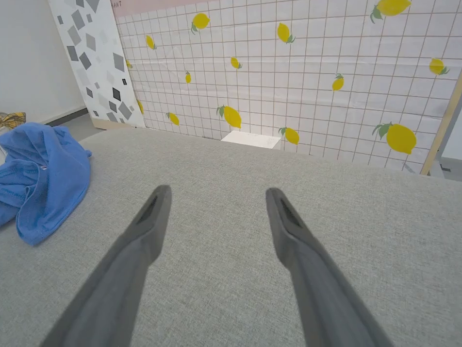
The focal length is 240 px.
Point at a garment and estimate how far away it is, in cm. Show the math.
Position in the image: (33, 192)
Edges: (21, 238), (46, 125)
Apparent span = √((46 - 21)² + (238 - 125)²) = 116 px
Physical span ≈ 15.8 cm
Depth = focal length × physical span / apparent span = 240 × 15.8 / 116 = 32.7 cm
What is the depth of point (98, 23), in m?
1.151
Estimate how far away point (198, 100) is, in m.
1.071
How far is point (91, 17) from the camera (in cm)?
115.6
